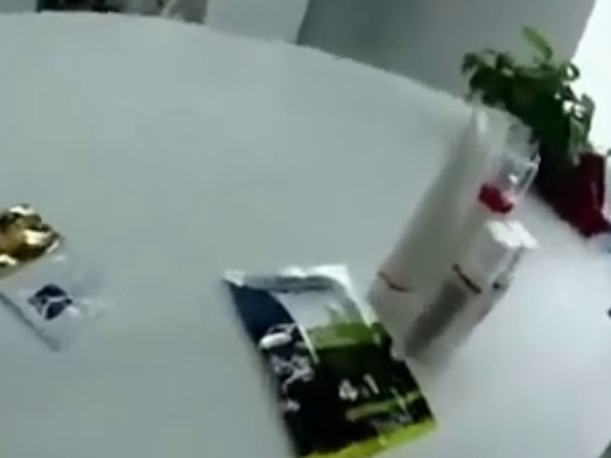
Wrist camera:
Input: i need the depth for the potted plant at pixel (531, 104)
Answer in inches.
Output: 35.2 in
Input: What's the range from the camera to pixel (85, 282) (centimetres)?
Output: 26.5 cm
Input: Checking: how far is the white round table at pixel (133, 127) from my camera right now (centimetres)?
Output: 46.1 cm
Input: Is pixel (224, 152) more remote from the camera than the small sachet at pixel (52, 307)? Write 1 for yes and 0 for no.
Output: 1
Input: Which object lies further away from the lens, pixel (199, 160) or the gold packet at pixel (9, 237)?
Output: pixel (199, 160)
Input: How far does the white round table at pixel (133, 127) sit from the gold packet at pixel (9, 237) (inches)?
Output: 9.1 in
